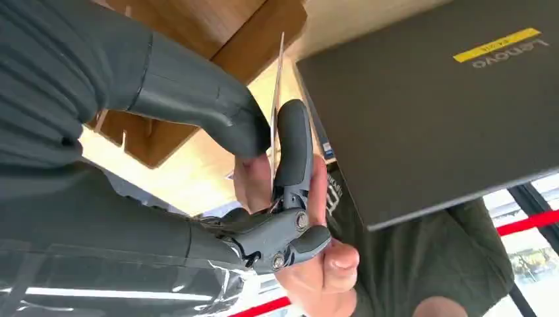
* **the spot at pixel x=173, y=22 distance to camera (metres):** 0.22
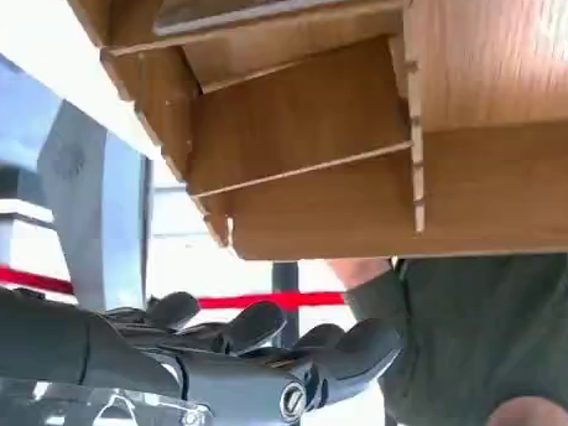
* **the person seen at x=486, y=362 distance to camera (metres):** 0.80
